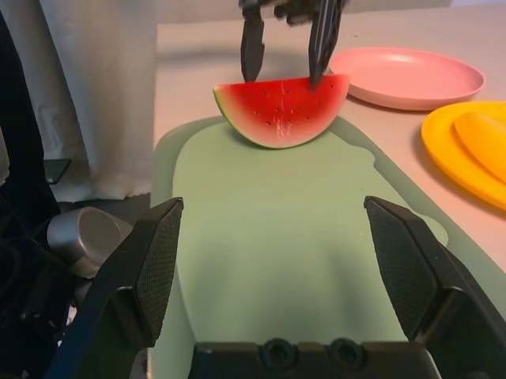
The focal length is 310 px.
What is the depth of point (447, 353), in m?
0.078
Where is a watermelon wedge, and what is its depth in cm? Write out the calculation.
Position in the image: (278, 114)
Edges: (281, 80), (287, 146)
Size in pixels = √((287 − 281)² + (146 − 80)²) = 66 px
Real size ≈ 5.6 cm
Depth = focal length × real size ÷ size in pixels = 310 × 5.6 ÷ 66 = 26.3 cm
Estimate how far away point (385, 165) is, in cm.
26.0
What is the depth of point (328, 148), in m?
0.278
